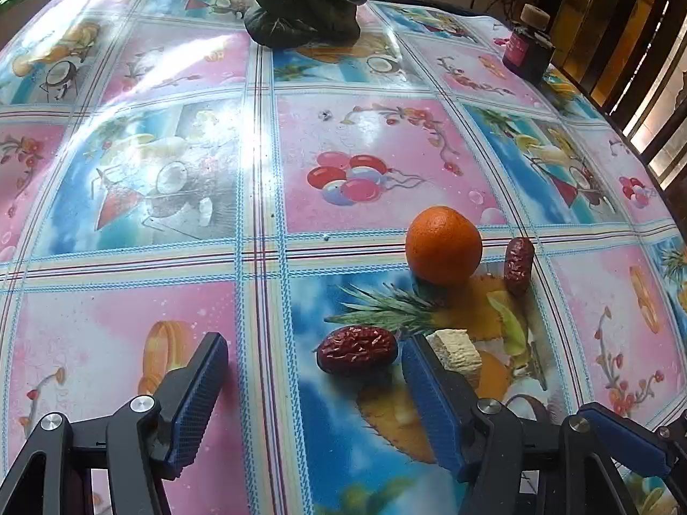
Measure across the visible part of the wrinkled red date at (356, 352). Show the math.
True size ≈ 1.9 cm
Edge pixels: (356, 325), (356, 374)
Apparent size = 374 − 325 = 49 px
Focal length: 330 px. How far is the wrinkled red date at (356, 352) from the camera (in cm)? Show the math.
Depth = focal length × true size / apparent size = 330 × 1.9 / 49 = 12.8 cm
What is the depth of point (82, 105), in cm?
20.5
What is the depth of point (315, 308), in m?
0.140
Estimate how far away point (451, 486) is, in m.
0.103
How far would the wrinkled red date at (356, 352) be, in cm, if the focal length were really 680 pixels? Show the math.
Depth = focal length × true size / apparent size = 680 × 1.9 / 49 = 26.4 cm
